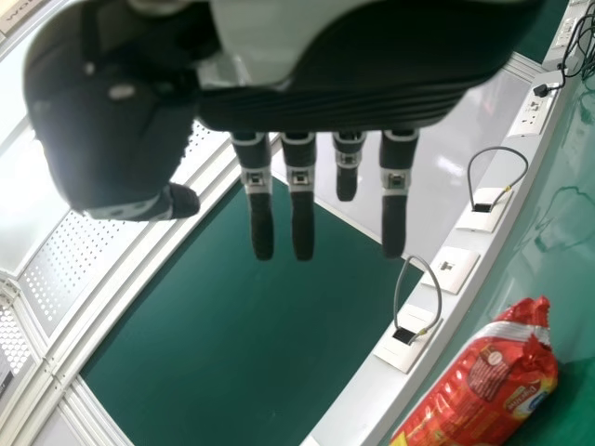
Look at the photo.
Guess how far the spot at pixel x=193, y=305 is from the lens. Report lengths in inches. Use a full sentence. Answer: In this image, the depth of the spot at pixel x=193, y=305 is roughly 25.0 inches.
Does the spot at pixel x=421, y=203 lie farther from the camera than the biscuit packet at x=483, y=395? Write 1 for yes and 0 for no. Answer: 1
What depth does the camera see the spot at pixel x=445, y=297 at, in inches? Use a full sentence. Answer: The estimated depth of the spot at pixel x=445, y=297 from the camera is 21.8 inches.
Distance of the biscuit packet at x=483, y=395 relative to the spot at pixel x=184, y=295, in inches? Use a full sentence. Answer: Going straight from the spot at pixel x=184, y=295 to the biscuit packet at x=483, y=395 covers 23.3 inches.
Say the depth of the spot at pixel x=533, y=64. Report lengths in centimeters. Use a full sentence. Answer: The spot at pixel x=533, y=64 sits 82.8 centimeters from the camera.
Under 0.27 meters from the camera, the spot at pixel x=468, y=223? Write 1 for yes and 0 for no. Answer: 0
